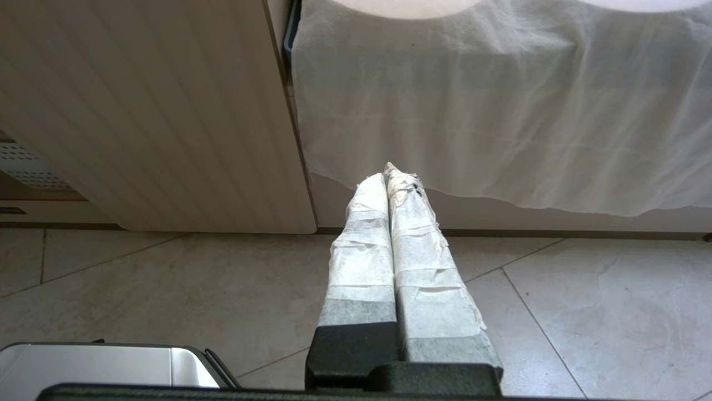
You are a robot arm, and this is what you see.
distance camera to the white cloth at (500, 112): 17.1 inches
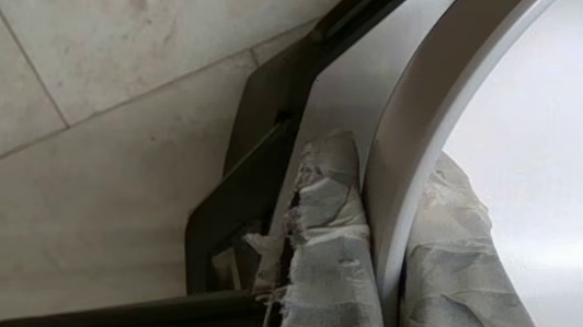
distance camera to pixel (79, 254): 28.4 inches
